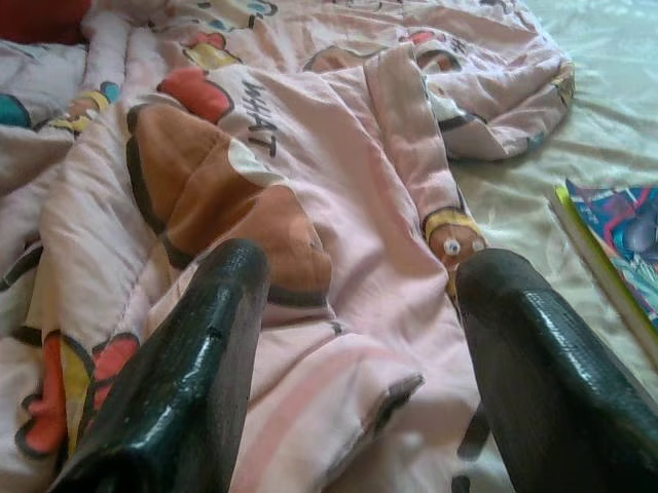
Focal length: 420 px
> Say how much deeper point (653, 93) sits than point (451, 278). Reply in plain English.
How much farther point (653, 93) is than point (451, 278) from the camera: 9.8 inches.
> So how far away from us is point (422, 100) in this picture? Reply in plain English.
From the look of it, point (422, 100) is 14.3 inches from the camera.
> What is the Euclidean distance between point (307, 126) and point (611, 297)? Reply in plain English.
Measured point to point, point (307, 126) and point (611, 297) are 10.5 inches apart.
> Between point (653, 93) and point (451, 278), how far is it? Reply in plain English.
The distance separating point (451, 278) and point (653, 93) is roughly 19.0 inches.
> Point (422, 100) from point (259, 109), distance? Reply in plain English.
The distance of point (422, 100) from point (259, 109) is about 5.6 inches.
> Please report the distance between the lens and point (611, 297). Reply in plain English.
The depth of point (611, 297) is 12.1 inches.
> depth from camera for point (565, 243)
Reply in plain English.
From the viewpoint of this photo, point (565, 243) is 13.6 inches away.
